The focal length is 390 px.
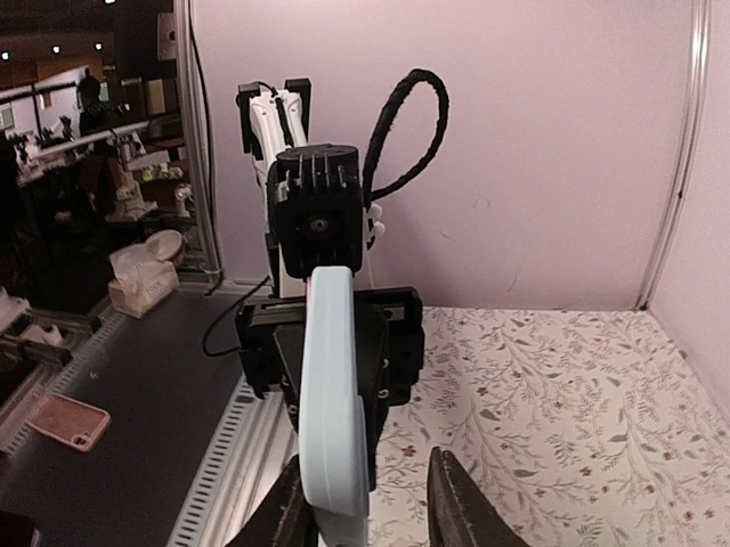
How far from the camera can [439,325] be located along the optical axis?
724 mm

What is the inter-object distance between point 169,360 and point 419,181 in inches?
22.48

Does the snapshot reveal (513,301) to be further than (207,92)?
Yes

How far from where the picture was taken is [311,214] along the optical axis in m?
0.151

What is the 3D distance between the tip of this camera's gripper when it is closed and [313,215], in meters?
0.097

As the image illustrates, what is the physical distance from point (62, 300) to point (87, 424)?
7.696 ft

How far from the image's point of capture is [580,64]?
0.576m

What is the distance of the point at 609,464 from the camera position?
422 millimetres

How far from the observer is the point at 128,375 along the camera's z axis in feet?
1.907

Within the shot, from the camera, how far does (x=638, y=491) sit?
1.228ft

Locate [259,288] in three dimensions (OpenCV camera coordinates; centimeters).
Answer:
(-23.6, 4.0, 83.3)

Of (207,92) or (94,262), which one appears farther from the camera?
(94,262)

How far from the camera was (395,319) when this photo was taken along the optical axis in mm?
210

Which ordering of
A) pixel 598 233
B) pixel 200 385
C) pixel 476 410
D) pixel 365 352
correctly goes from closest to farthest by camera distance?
pixel 365 352 < pixel 476 410 < pixel 200 385 < pixel 598 233

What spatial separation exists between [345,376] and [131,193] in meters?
1.406

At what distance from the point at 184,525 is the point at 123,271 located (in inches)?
21.67

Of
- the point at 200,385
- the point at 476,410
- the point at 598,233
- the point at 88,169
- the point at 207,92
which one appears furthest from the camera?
the point at 88,169

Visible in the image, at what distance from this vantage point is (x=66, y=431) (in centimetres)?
44.8

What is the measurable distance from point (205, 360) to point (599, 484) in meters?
0.647

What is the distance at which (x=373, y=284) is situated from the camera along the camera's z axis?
32.76 inches

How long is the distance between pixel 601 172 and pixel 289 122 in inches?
24.57

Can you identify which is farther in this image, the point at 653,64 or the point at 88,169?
the point at 88,169

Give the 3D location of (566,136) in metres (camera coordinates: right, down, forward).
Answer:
(0.382, -0.258, 0.648)

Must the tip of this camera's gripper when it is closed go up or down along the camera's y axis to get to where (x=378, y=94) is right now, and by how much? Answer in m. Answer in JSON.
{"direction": "up", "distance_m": 0.370}

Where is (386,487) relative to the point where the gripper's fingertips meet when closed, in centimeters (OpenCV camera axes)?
(2.2, 21.5, 33.7)

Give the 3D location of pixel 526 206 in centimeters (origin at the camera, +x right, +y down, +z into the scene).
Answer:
(31.9, -12.8, 72.8)

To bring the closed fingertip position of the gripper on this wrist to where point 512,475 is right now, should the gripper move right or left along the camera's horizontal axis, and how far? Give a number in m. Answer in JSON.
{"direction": "right", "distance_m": 0.188}
